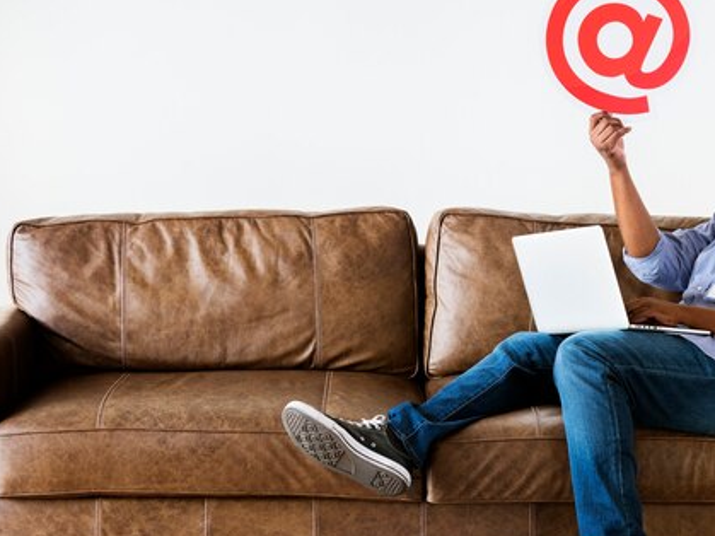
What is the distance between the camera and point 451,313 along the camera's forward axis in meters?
3.49

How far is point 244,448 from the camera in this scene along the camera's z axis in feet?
9.83

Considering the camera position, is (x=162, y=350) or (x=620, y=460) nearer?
(x=620, y=460)

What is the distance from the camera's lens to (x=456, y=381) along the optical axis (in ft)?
10.1

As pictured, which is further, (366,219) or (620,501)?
(366,219)

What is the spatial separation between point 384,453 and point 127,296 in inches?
37.2

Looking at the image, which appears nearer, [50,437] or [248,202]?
[50,437]

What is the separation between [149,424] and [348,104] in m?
1.35

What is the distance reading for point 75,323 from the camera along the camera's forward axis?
3.51m

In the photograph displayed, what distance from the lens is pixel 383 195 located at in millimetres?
4047

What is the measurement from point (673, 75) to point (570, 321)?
1.17 metres

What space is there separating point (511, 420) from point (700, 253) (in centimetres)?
75

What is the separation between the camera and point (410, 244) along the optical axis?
3.59m

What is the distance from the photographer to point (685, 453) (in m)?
2.94

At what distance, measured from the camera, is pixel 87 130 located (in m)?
4.06

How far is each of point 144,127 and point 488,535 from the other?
1701 mm

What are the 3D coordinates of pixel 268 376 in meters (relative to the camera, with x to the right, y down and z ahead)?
(-0.22, 0.26, 3.38)

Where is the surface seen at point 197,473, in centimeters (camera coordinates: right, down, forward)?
(-35, 45, 300)

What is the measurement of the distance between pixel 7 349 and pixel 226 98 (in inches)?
44.8

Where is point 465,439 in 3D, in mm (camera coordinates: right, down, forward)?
(232, 370, 2964)

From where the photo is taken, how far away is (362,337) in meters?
3.51
